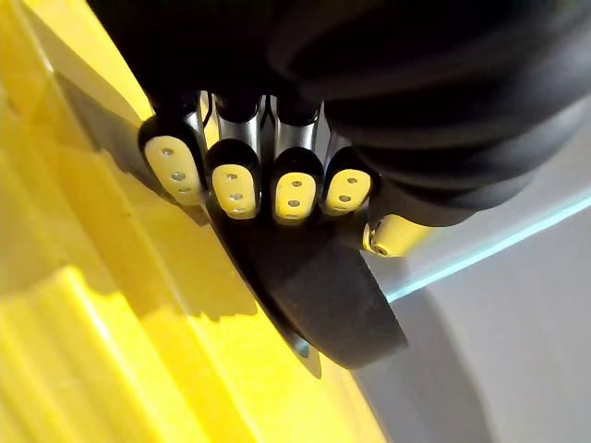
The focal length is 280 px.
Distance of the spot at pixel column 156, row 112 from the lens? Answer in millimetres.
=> 77 mm.
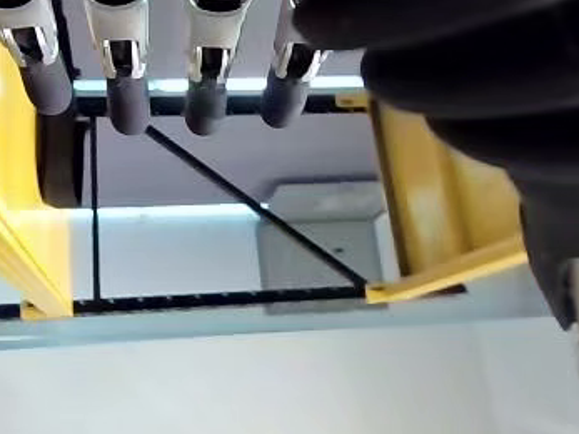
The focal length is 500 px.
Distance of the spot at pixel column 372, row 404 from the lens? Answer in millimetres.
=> 2399 mm.
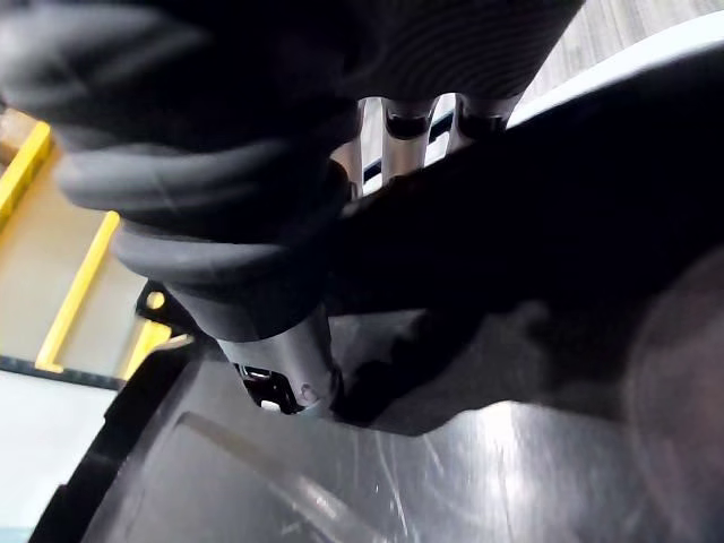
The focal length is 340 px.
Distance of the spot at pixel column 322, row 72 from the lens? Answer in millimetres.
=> 53 mm.
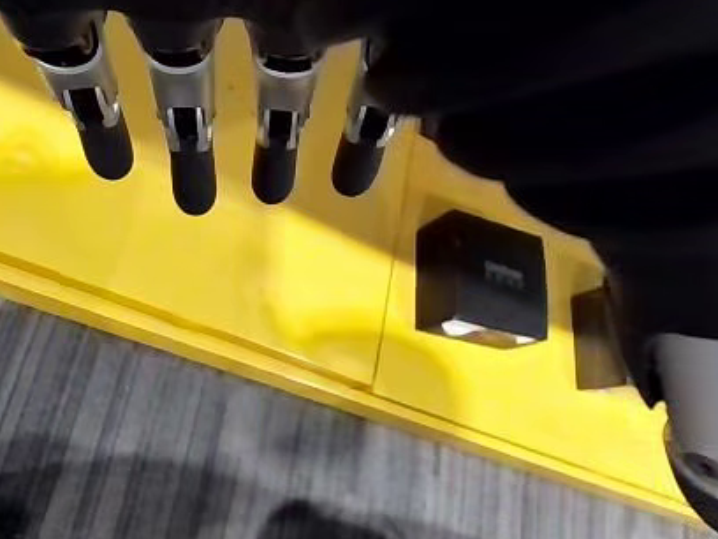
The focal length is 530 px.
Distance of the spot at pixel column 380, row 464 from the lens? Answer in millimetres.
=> 641 mm.
